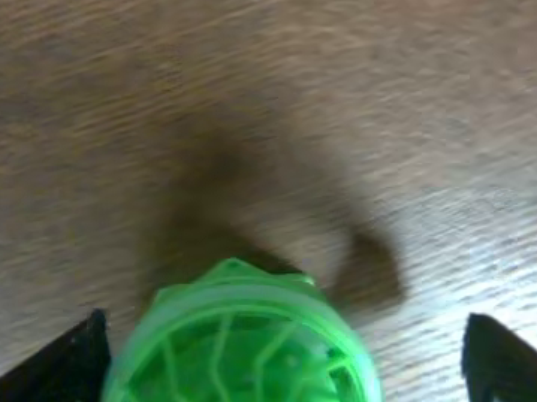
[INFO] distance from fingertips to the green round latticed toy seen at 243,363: 0.5 inches
